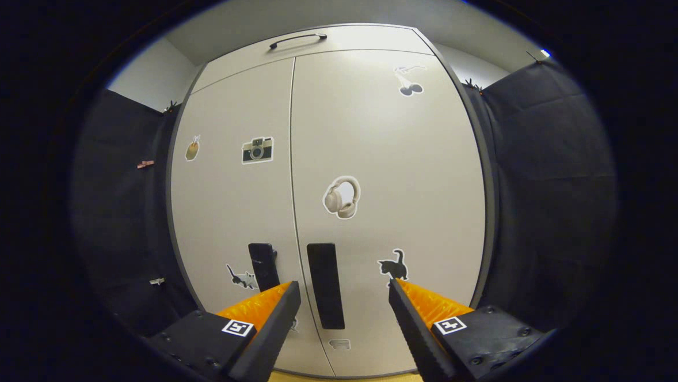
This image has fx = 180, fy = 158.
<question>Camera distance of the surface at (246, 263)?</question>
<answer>About 19.0 centimeters</answer>
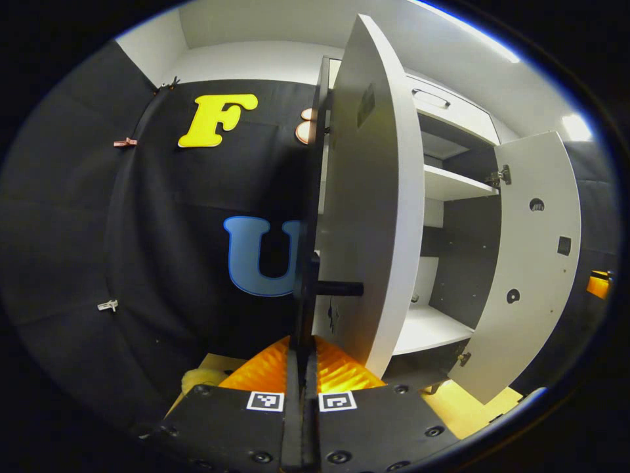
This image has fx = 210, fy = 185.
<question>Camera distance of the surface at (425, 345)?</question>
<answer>About 42.1 centimeters</answer>
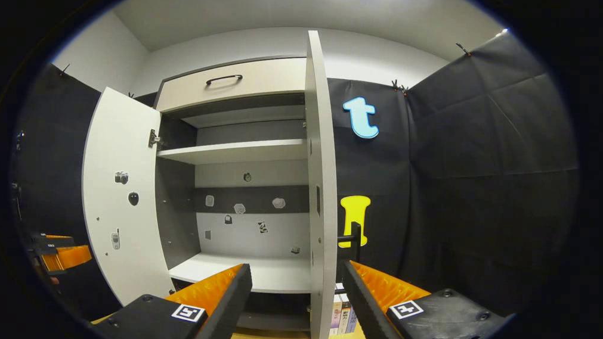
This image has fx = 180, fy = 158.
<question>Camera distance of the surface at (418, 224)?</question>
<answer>About 70.6 centimeters</answer>
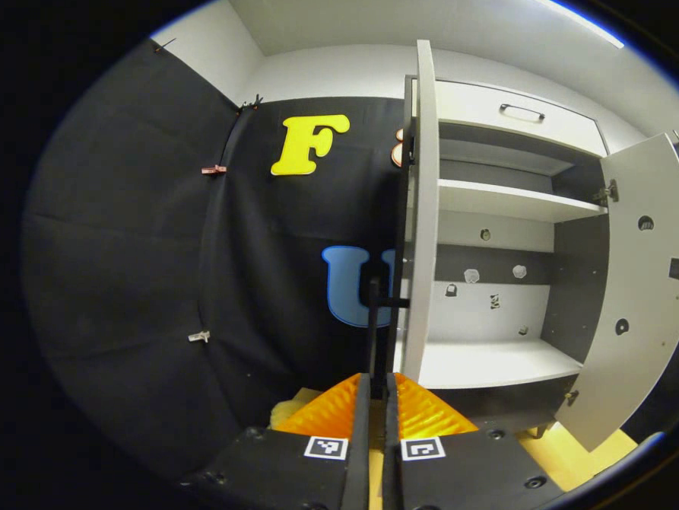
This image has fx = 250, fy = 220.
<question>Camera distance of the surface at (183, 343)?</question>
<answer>About 69.6 centimeters</answer>
